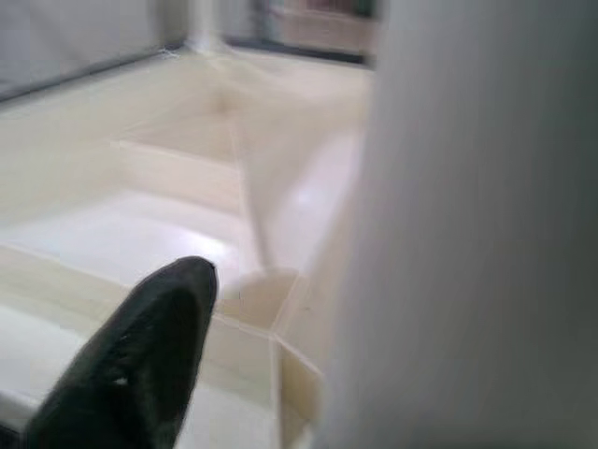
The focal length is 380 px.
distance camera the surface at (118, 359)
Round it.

around 6 centimeters

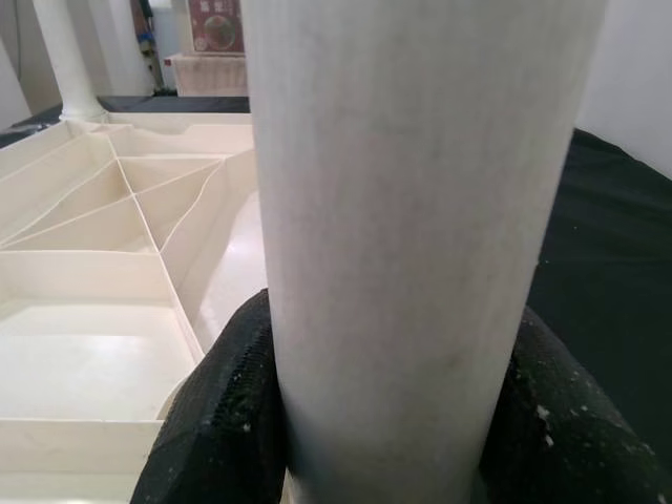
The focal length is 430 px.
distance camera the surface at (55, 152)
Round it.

around 34 centimeters

